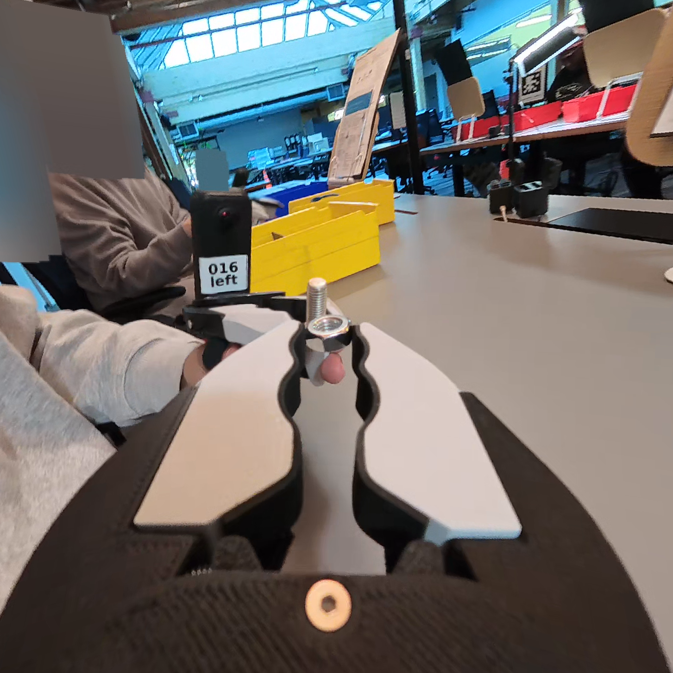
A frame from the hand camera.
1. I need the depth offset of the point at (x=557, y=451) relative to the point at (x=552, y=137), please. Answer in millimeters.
-1802 mm
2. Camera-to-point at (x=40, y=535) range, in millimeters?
239 mm
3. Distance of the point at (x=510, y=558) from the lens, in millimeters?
60 mm
